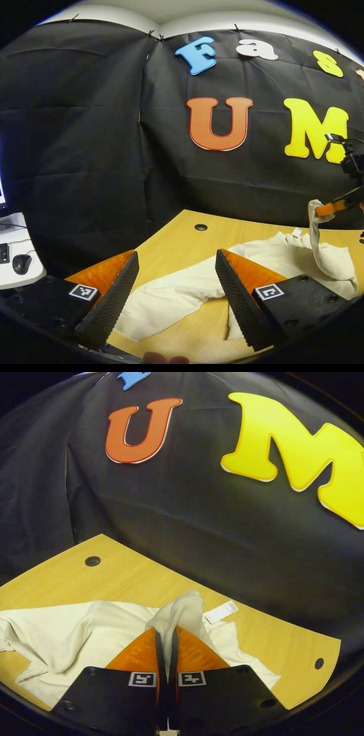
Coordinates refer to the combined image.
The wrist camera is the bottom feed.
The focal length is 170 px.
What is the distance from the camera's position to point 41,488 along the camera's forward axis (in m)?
0.489

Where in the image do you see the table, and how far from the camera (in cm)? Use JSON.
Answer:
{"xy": [126, 573], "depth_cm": 48.0}

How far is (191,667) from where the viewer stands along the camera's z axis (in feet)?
0.241

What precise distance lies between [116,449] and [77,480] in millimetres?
303

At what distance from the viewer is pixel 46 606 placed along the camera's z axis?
0.984 ft

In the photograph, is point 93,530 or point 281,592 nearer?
point 281,592

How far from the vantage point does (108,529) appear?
61.9cm

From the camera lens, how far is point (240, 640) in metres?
0.324

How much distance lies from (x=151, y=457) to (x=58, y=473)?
51.7 cm

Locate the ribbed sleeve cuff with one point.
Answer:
[180,610]

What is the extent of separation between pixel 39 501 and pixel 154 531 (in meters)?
0.630

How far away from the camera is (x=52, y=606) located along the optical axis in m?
0.308

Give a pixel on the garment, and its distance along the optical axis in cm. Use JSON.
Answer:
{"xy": [65, 635], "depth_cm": 24.5}

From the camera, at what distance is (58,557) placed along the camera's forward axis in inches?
19.61

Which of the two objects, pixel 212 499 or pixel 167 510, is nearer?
pixel 212 499

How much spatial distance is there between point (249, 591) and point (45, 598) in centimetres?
59.4

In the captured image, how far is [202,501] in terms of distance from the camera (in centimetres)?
38.3

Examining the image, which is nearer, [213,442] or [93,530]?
[213,442]

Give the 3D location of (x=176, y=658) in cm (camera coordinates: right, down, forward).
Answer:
(-0.2, 7.5, 8.3)

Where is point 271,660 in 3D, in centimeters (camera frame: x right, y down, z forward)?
(22.8, 28.8, 26.9)

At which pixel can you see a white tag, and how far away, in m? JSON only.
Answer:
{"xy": [222, 611], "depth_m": 0.389}
